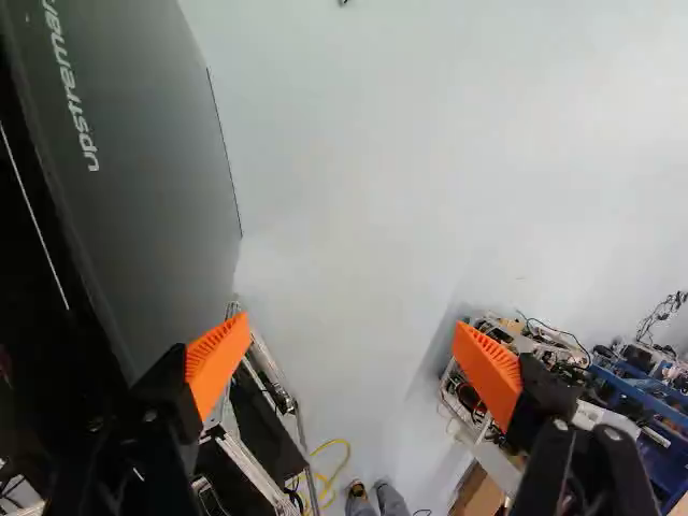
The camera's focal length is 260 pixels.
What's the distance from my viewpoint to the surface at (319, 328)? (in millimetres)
1086
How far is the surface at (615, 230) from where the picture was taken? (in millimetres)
1614
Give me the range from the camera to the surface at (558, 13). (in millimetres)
981
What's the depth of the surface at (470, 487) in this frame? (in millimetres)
1947
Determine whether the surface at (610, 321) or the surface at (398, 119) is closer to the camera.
surface at (398, 119)
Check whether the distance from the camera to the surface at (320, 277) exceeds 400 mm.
yes
